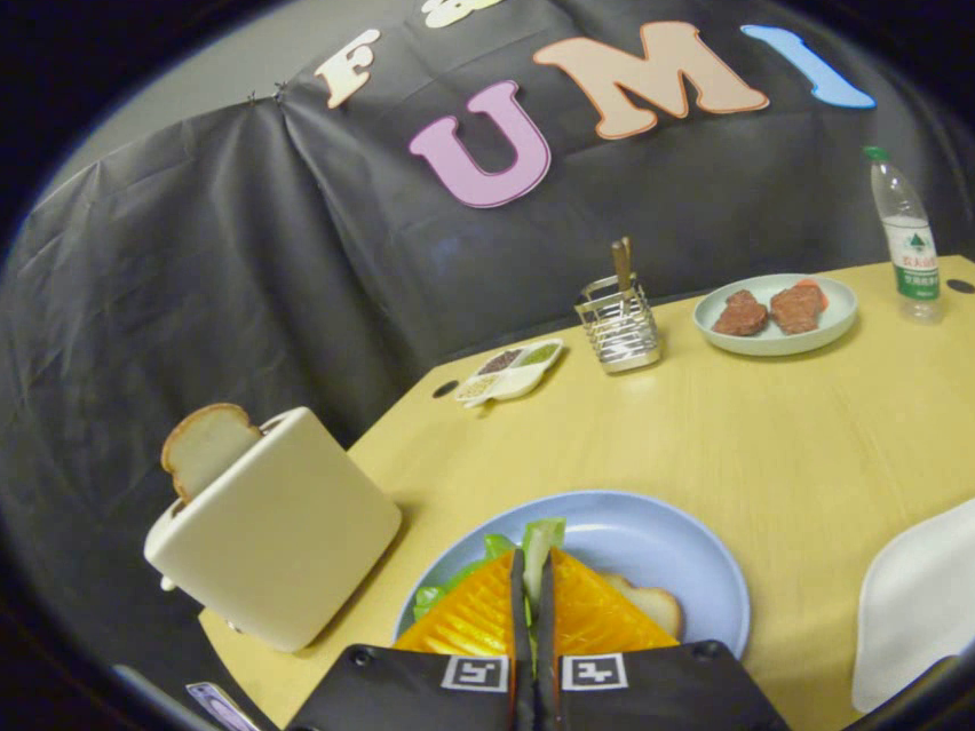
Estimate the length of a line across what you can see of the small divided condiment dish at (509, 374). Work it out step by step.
Physical size: about 18.1 cm
Edges: (461, 402), (564, 345)
Apparent size = sqrt((564 - 461)^2 + (402 - 345)^2) = 118 px
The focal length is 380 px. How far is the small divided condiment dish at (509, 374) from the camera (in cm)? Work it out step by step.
Depth = focal length * physical size / apparent size = 380 * 18.1 / 118 = 58.3 cm
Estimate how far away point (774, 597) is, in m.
0.141
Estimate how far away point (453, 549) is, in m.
0.228
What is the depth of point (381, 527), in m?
0.312
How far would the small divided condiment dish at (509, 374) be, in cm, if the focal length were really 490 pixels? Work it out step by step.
Depth = focal length * physical size / apparent size = 490 * 18.1 / 118 = 75.2 cm
